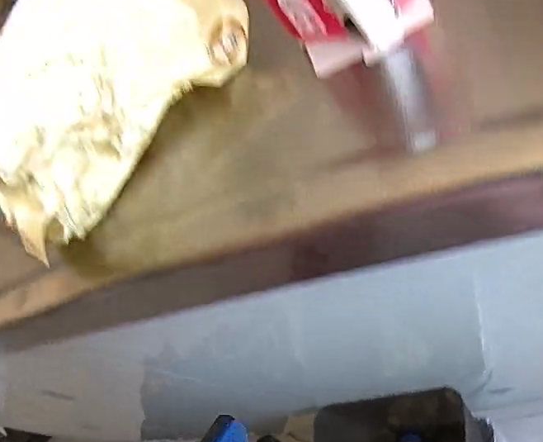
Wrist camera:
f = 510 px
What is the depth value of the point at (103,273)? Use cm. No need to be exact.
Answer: Around 21 centimetres
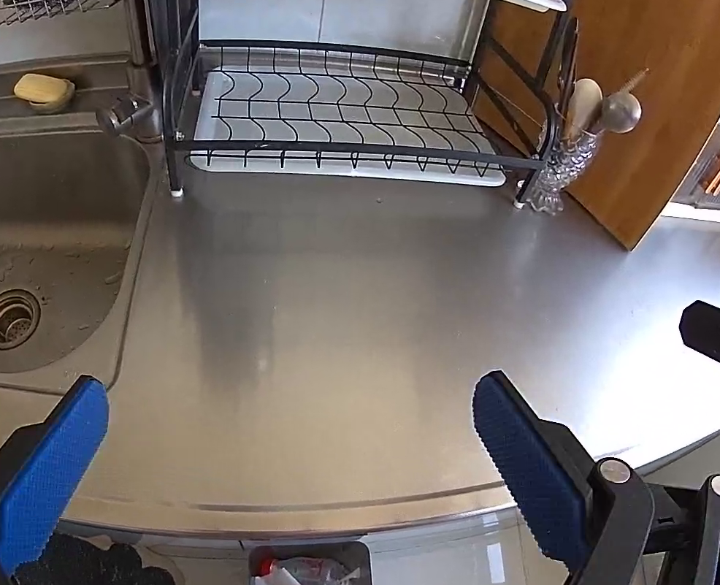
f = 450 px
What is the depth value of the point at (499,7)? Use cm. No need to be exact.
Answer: Around 51 centimetres
